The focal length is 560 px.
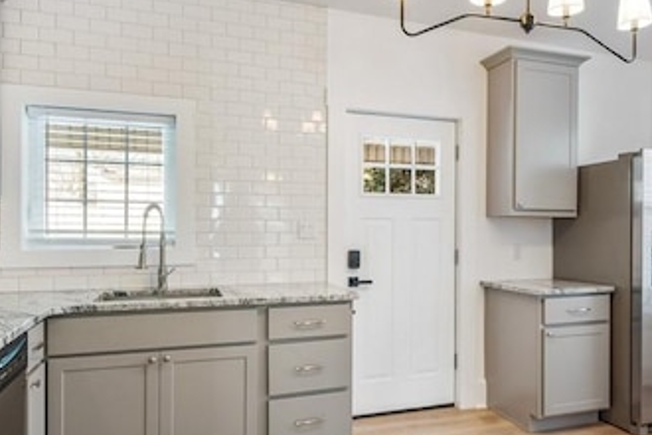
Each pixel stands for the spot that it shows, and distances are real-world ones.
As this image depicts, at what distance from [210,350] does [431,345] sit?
5.95 feet

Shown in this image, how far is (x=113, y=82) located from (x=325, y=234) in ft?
4.98

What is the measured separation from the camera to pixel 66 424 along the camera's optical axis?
8.50ft

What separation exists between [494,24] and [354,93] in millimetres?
1121

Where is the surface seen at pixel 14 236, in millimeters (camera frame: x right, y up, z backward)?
(-1644, -112, -3146)

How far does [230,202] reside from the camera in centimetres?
351

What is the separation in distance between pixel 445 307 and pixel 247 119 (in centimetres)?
190

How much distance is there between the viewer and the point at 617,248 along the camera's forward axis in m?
3.51

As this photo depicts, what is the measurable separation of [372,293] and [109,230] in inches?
67.1

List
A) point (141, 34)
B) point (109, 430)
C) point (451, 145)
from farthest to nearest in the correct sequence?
point (451, 145) > point (141, 34) > point (109, 430)

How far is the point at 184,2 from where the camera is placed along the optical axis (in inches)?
138

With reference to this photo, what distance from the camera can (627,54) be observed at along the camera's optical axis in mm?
4409

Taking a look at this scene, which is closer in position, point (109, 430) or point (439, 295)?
point (109, 430)

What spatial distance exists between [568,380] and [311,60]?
266 centimetres

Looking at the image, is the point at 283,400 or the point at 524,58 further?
the point at 524,58

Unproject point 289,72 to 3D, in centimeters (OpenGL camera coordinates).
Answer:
(-22, 91, -367)

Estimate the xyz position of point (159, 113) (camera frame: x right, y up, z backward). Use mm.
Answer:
(-960, 596, -3423)

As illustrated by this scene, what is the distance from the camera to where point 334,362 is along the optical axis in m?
2.98

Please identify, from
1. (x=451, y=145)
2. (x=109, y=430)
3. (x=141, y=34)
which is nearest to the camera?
(x=109, y=430)

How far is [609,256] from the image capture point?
3.58 m

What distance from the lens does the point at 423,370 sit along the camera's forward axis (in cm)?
394

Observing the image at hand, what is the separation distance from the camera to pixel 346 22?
3.80 m
